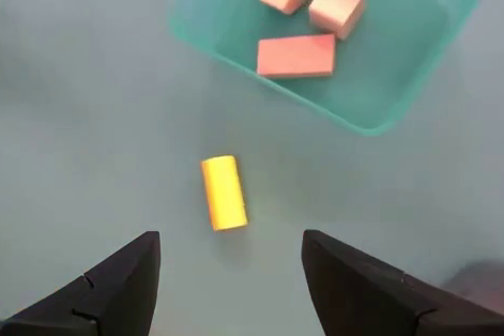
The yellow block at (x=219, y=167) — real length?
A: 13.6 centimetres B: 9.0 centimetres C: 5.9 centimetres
C
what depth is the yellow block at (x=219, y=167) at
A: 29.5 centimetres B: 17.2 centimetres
A
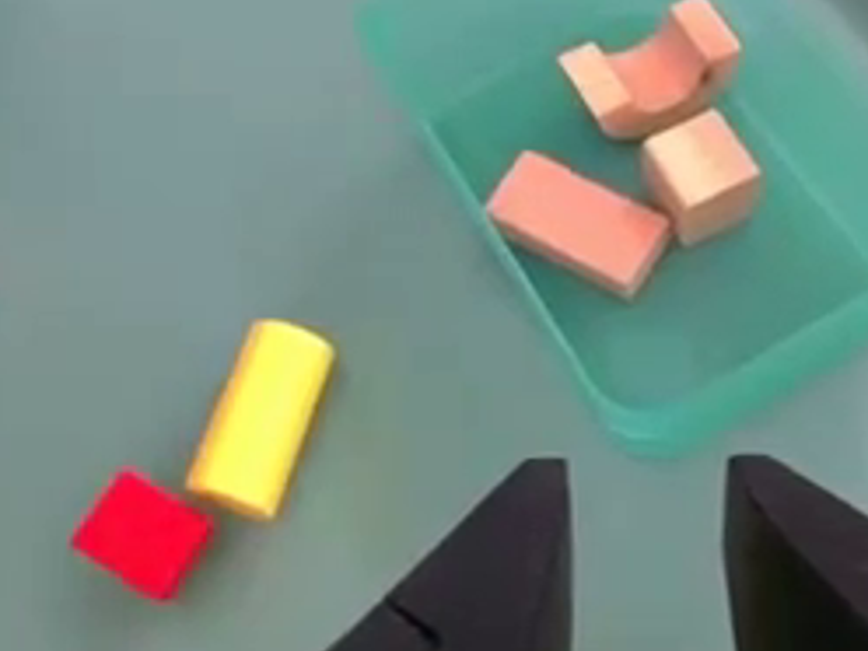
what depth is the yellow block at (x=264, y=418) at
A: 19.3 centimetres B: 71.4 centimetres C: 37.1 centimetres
C
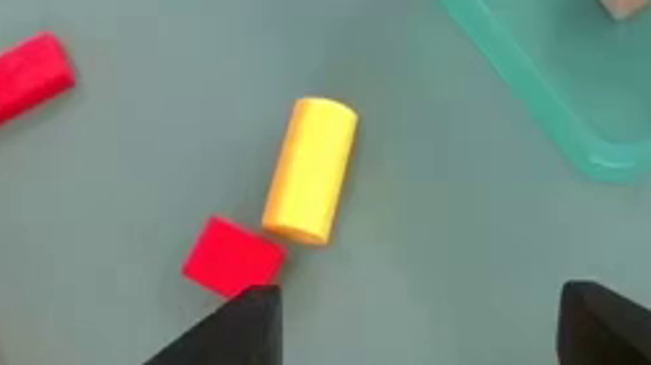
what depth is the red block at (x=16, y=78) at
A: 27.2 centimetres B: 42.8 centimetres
B
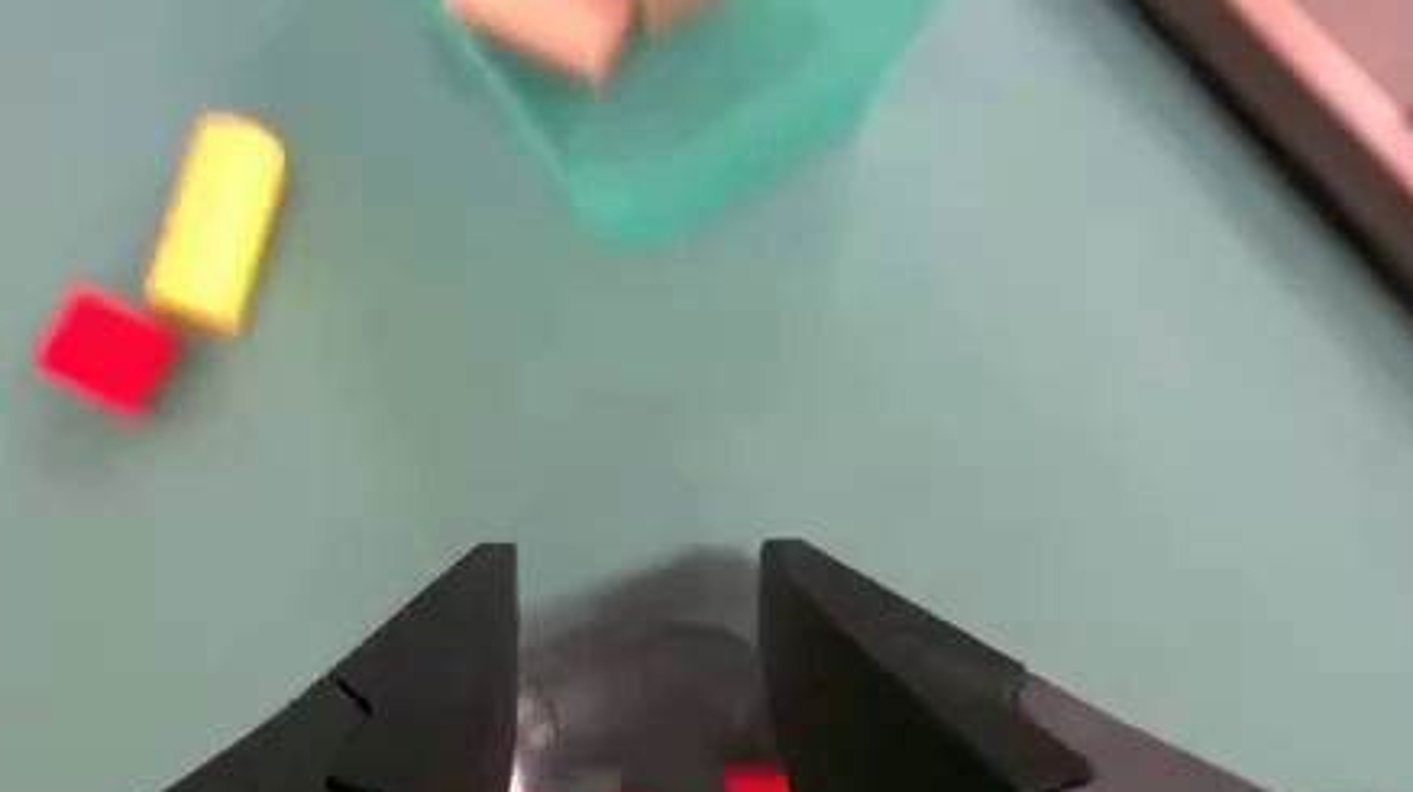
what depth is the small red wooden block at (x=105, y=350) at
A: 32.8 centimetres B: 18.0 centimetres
A
